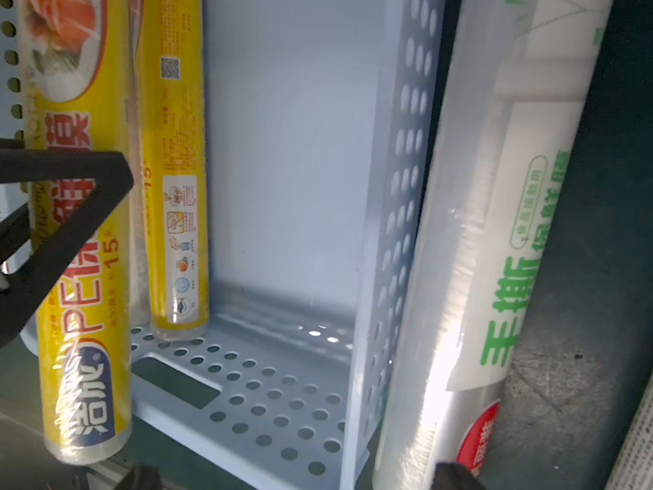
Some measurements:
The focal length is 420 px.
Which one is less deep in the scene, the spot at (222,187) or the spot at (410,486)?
spot at (410,486)

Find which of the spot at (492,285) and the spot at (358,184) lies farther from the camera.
spot at (358,184)

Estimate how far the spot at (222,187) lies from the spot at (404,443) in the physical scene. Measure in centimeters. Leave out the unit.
17.5

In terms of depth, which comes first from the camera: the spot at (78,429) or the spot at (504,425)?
spot at (78,429)

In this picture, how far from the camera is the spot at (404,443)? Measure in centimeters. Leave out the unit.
19.9

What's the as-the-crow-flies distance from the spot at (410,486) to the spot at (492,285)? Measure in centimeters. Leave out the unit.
9.7

